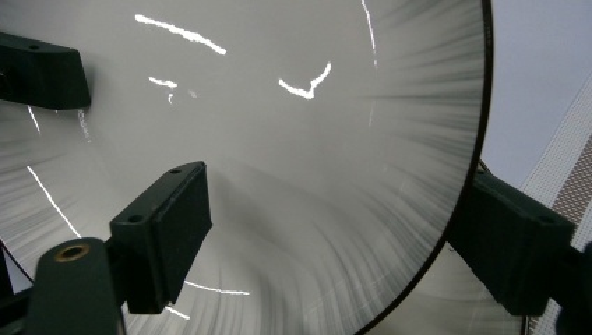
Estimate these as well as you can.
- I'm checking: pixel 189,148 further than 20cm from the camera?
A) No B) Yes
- A)
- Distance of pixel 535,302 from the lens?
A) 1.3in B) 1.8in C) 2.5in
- C)
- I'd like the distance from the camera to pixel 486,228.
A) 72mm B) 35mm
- A)
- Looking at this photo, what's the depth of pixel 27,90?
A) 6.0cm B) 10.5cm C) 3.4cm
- B)
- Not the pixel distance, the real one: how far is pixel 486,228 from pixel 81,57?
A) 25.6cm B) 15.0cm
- B)
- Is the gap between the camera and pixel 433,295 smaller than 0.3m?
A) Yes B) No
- A)
